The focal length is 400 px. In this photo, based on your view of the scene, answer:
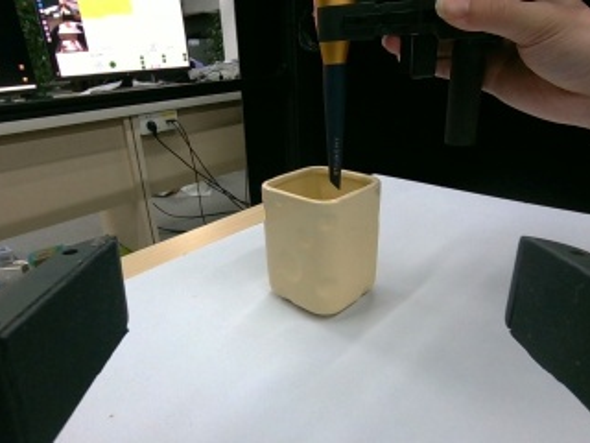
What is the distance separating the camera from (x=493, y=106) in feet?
3.47

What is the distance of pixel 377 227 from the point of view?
0.35 metres

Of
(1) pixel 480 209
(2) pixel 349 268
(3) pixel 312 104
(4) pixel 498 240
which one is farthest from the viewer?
(3) pixel 312 104

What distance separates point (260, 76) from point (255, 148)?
257 mm

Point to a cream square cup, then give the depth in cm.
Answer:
(321, 240), 30.8 cm

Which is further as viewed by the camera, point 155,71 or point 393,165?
point 155,71

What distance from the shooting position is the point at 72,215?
1.44 metres

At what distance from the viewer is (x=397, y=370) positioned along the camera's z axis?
11.33 inches

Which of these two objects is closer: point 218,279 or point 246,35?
point 218,279

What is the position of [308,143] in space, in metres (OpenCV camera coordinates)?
(0.049, -0.287, 1.464)

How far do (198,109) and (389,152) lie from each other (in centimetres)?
81.3

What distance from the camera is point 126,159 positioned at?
4.898 feet

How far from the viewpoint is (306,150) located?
57.83 inches

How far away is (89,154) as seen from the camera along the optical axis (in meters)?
1.40

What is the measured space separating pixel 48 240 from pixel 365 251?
2.03 metres

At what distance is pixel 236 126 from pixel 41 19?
0.83m

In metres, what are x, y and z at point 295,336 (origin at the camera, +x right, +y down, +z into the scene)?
(0.001, 0.094, 0.325)

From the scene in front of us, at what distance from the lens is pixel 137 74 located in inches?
66.50
